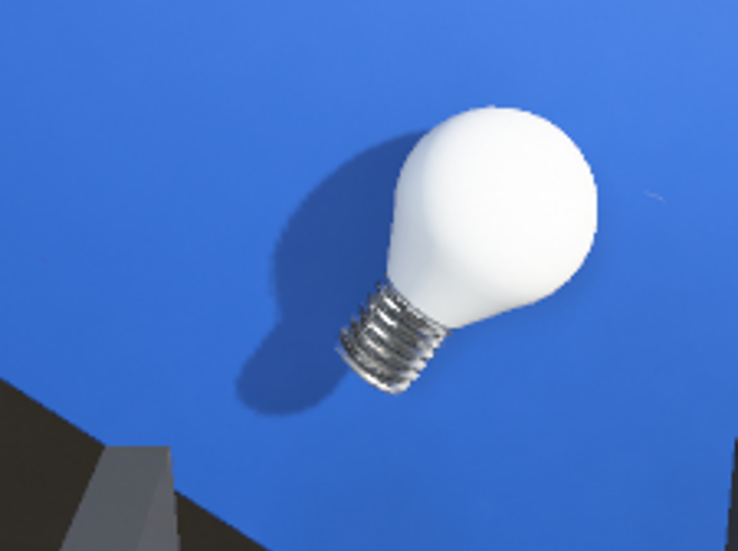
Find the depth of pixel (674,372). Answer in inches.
Around 13.3 in.
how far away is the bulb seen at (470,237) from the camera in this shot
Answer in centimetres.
The camera is 26.4 cm from the bulb seen at (470,237).
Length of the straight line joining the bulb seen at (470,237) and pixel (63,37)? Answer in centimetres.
Just about 13.2 cm.
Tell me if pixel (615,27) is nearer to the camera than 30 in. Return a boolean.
true
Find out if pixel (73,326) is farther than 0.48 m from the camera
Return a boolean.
false
